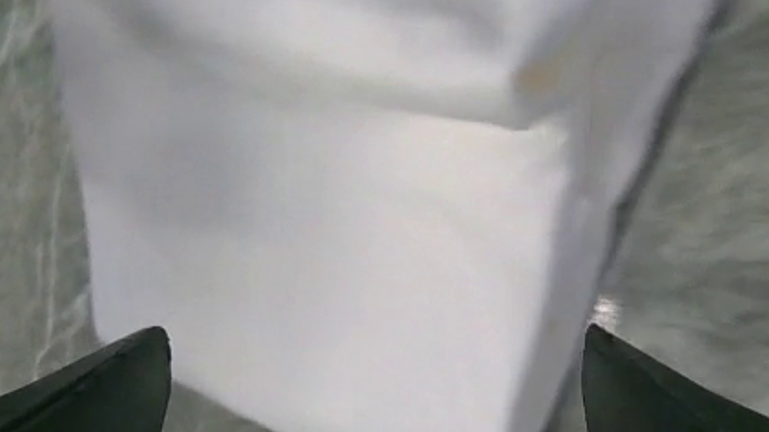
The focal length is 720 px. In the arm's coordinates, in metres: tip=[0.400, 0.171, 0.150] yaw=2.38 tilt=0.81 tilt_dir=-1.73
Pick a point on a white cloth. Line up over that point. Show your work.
White cloth: pixel (359, 110)
Spot straight below the gripper: (572, 236)
Gap right in the picture ≈ -0.077 m
Gap up in the picture ≈ 0.044 m
Picture right, in the arm's axes = (cos(yaw), sin(yaw)) = (cos(2.38), sin(2.38)) = (-0.724, 0.690)
Picture up, in the arm's axes = (-sin(yaw), cos(yaw)) = (-0.690, -0.724)
Move = gap right × picture right + gap up × picture up = -0.077 × (-0.724, 0.690) + 0.044 × (-0.690, -0.724) = (0.025, -0.085) m
New position = tip + move = (0.400, 0.171) + (0.025, -0.085) = (0.425, 0.086) m
Length of the move = √(0.025² + (-0.085)²) = 0.089 m
Lined up before moving (within 0.02 m)? 0.089 ≥ 0.02, so no
